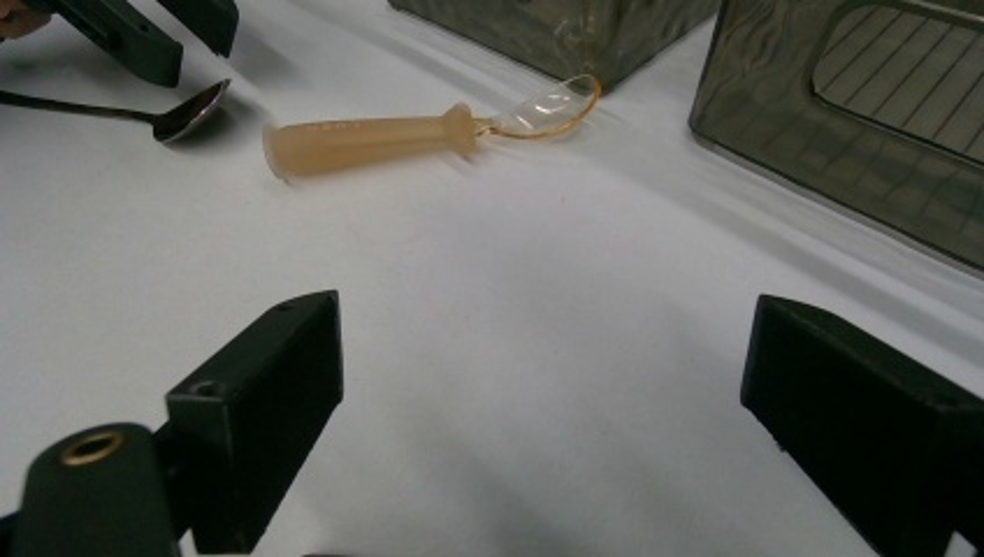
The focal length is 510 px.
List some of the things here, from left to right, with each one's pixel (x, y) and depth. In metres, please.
1. black metal spoon: [175, 124], 0.217 m
2. spoon with beige handle: [300, 149], 0.190 m
3. gray translucent plastic bin: [876, 110], 0.177 m

